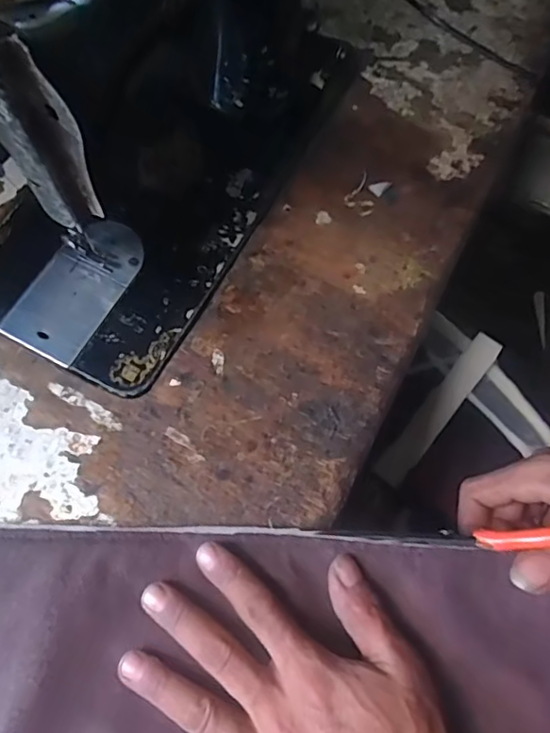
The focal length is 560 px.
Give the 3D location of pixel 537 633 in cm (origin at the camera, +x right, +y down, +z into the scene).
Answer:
(14.2, 14.3, 31.3)

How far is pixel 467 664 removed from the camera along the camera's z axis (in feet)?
1.032

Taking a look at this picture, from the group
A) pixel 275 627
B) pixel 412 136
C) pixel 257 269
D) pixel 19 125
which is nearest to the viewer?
pixel 19 125

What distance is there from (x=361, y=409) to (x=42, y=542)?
21.6 centimetres

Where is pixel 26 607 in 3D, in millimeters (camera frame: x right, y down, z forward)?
(-142, 135, 328)

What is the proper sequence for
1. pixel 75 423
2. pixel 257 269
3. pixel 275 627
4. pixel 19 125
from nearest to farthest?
1. pixel 19 125
2. pixel 275 627
3. pixel 75 423
4. pixel 257 269

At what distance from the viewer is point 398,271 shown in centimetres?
41.8

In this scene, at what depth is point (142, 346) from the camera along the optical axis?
0.397m

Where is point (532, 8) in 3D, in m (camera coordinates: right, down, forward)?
(0.247, -0.346, 0.514)

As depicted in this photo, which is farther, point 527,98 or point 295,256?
point 527,98

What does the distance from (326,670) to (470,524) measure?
0.132m

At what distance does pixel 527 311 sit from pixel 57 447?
109.3cm

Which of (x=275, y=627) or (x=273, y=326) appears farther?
(x=273, y=326)

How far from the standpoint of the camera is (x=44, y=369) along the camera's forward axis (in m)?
0.391

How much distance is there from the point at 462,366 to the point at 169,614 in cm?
35.7

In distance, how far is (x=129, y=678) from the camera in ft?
1.023

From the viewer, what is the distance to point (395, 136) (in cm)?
46.4

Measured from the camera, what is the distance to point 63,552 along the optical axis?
340 mm

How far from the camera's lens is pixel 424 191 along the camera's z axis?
445 millimetres

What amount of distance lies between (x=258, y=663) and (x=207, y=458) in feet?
0.400

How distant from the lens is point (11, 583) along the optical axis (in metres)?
0.333

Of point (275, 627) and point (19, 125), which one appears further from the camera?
point (275, 627)

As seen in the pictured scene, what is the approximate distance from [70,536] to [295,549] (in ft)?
0.448
